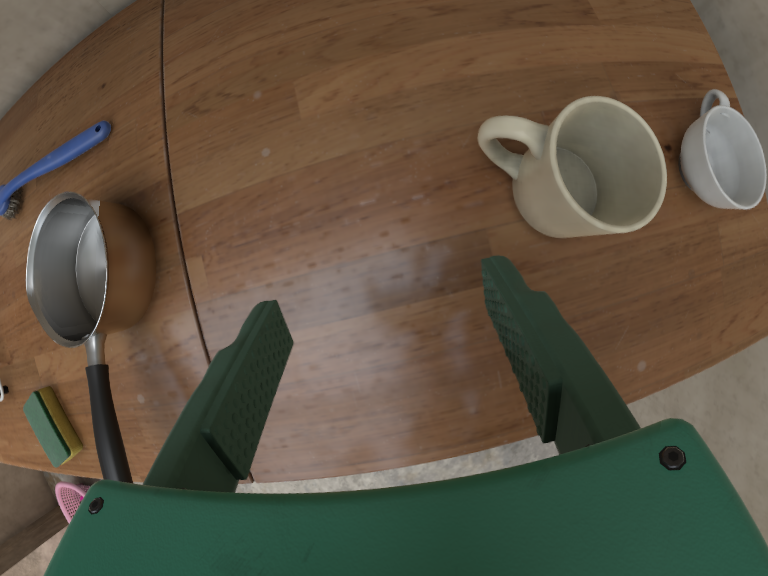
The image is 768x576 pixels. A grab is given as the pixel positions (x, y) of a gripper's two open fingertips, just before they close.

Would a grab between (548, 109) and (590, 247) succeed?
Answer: Yes

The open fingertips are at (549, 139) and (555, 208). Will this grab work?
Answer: No

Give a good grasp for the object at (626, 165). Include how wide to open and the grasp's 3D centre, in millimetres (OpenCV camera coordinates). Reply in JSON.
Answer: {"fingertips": [[554, 107], [585, 246]], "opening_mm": 90, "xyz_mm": [115, -70, 198]}

